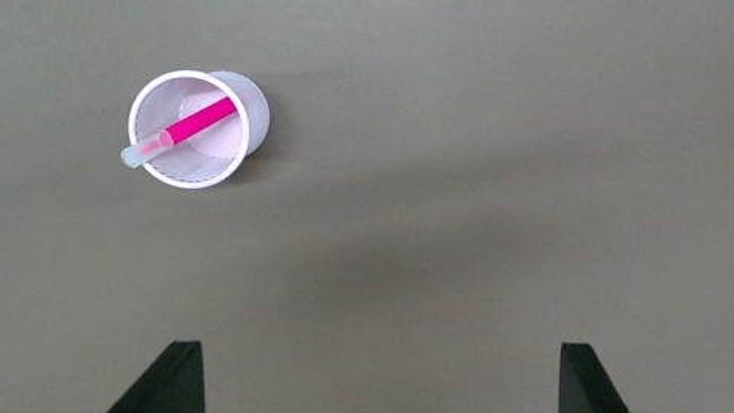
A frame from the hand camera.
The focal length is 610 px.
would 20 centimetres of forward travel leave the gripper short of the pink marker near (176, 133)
Yes
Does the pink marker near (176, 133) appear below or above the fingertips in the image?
In the image, the pink marker near (176, 133) is above the fingertips.
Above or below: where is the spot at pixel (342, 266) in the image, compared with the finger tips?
The spot at pixel (342, 266) appears above the finger tips in the image.
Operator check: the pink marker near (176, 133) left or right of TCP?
Pretty sure it's left.
